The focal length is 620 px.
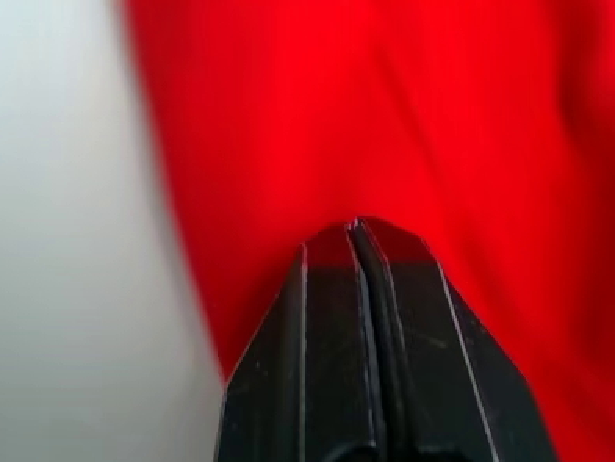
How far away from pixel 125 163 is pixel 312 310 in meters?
0.056

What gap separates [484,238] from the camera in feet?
0.337

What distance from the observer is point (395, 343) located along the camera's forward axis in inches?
2.54

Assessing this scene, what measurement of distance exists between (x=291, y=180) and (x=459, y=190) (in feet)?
0.095

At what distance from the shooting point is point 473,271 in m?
0.100

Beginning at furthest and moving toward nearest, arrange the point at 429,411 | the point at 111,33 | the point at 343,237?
the point at 111,33 > the point at 343,237 > the point at 429,411

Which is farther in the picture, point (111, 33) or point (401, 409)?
point (111, 33)

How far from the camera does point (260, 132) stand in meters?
0.103

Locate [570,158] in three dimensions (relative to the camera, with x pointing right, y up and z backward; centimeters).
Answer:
(4.8, 1.3, -10.9)

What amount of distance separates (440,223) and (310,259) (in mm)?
33

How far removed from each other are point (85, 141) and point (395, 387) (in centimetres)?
7.6

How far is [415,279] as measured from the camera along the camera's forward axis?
0.237 feet

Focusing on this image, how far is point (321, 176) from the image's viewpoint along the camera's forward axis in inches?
3.99

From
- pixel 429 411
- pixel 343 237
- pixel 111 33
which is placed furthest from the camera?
pixel 111 33

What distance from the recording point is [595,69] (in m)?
0.112

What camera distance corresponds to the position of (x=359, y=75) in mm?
107

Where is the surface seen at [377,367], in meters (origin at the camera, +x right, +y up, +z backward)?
(0.007, -0.014, -0.064)

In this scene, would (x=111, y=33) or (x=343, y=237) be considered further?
(x=111, y=33)

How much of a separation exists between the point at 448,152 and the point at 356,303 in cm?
4.7

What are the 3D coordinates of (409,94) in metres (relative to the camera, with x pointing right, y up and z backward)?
(0.018, 0.024, -0.108)

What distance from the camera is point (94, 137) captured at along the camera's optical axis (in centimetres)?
11.1

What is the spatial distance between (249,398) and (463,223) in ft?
0.179

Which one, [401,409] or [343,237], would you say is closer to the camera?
[401,409]
